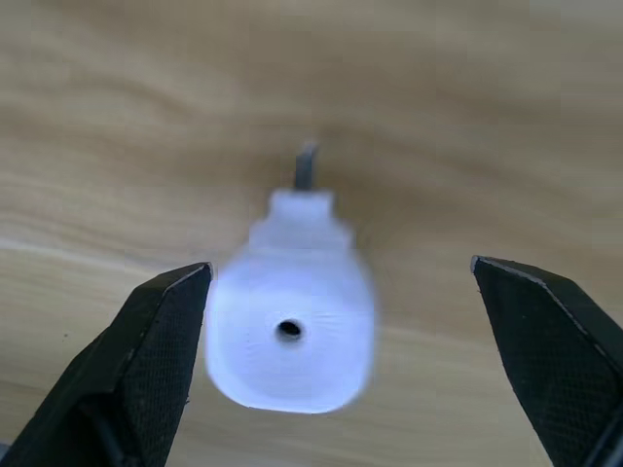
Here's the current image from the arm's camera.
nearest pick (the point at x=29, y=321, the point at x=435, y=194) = point at x=435, y=194
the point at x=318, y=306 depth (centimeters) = 10
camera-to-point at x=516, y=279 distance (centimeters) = 8
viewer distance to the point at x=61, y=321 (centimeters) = 16
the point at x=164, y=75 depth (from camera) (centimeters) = 13
